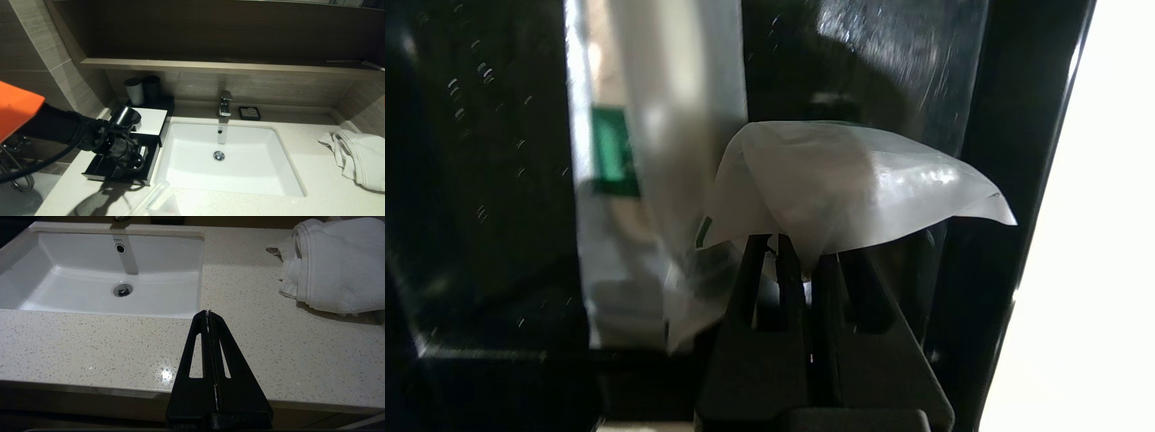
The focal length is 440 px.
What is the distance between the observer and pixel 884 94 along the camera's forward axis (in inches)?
5.22

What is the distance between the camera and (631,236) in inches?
5.60

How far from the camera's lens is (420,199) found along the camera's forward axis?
0.465 feet

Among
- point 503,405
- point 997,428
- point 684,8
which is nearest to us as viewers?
point 684,8

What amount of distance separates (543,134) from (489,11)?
3.6 cm

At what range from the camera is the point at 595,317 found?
0.156m

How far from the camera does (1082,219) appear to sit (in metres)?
0.160

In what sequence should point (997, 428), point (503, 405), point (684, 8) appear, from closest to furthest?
point (684, 8)
point (503, 405)
point (997, 428)

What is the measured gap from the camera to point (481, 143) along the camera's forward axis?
135 mm

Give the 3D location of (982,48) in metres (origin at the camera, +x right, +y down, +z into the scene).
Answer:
(0.060, -0.047, 0.124)

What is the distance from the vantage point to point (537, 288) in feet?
0.502

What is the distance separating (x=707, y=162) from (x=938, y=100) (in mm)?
72

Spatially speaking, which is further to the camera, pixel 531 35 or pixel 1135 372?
pixel 1135 372

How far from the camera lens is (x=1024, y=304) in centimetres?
17.4

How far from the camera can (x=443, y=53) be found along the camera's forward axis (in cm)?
12.7

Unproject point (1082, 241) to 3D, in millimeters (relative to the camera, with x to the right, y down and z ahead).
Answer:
(117, 9, 163)

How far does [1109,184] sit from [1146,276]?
0.148ft

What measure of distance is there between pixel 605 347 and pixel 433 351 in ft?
0.208

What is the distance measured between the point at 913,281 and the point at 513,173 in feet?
0.455

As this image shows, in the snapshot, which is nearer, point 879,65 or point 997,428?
point 879,65

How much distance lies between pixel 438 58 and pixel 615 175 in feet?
0.200

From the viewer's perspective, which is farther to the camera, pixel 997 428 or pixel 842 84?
pixel 997 428

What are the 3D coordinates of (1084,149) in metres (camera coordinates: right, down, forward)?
(0.109, -0.023, 0.151)
